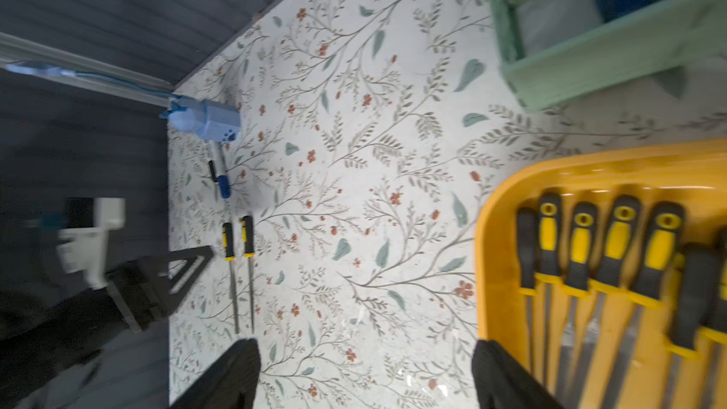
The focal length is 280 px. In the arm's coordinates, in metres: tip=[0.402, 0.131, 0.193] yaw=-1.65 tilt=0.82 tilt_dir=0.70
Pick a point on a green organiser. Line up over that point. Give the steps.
Green organiser: pixel (689, 37)
Spot straight below the gripper: (479, 286)
Error right in the image ≈ 0.108 m
Error up in the image ≈ 0.135 m
Image right, in the arm's axes = (cos(yaw), sin(yaw)) = (cos(-1.65), sin(-1.65)) = (-0.079, -0.997)
Image up, in the arm's axes = (-sin(yaw), cos(yaw)) = (0.997, -0.079)
Move = error right × image right + error up × image up = 0.108 × (-0.079, -0.997) + 0.135 × (0.997, -0.079) = (0.126, -0.118) m
Goal = tip + move = (0.402, 0.131) + (0.126, -0.118) = (0.528, 0.013) m
Length of the move = √(0.126² + (-0.118)²) = 0.173 m
Already lined up (within 0.02 m)? 0.173 ≥ 0.02, so no
